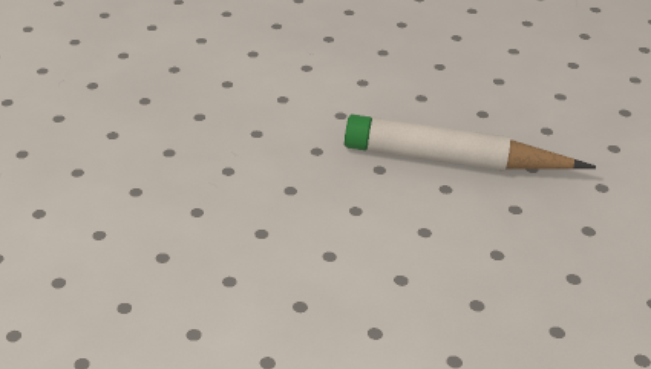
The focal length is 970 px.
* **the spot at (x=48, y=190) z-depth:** 0.411 meters
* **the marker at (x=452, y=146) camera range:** 0.430 meters
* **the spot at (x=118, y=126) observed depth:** 0.448 meters
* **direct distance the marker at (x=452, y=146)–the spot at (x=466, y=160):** 0.009 meters
